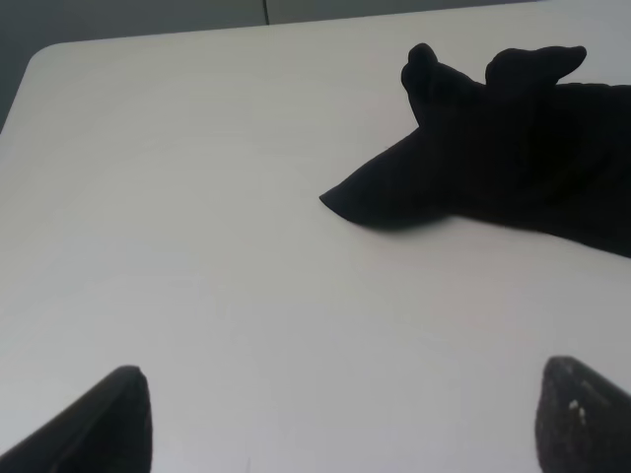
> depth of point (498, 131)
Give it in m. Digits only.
0.467
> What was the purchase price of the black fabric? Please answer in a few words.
The photo cannot show that.
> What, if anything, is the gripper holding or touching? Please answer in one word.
Nothing
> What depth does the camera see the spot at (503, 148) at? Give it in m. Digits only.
0.471
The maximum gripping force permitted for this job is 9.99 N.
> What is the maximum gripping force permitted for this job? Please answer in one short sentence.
The maximum permitted gripping force is 9.99 N.
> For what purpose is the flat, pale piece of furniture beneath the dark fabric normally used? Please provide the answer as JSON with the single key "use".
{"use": "supporting objects on a flat surface"}
